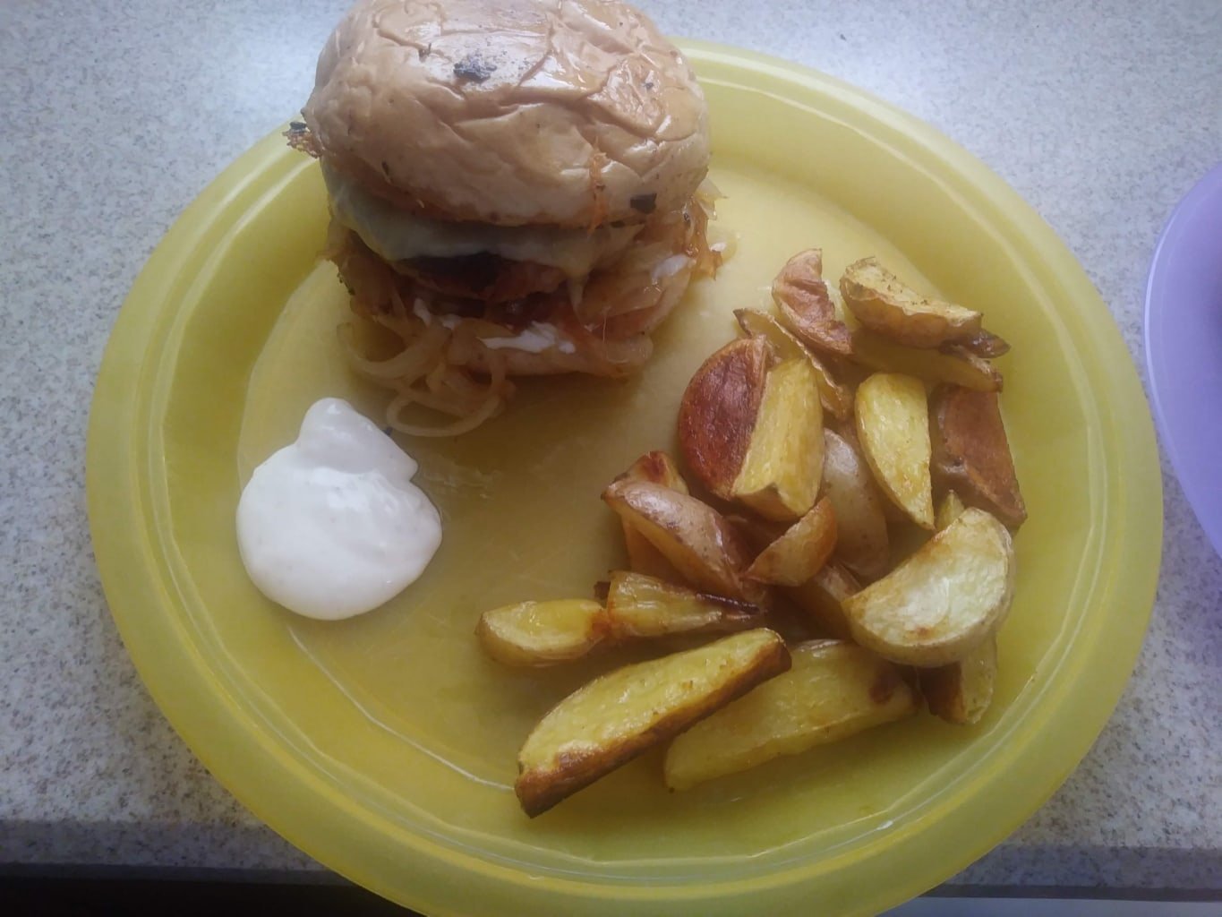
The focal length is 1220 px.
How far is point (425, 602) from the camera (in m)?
0.302
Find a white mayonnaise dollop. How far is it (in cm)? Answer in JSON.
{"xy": [335, 518], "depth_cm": 29.8}
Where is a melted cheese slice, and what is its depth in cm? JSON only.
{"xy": [467, 235], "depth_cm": 30.2}
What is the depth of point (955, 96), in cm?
40.2
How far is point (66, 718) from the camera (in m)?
0.280
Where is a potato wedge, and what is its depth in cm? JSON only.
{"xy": [638, 713], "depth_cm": 25.8}
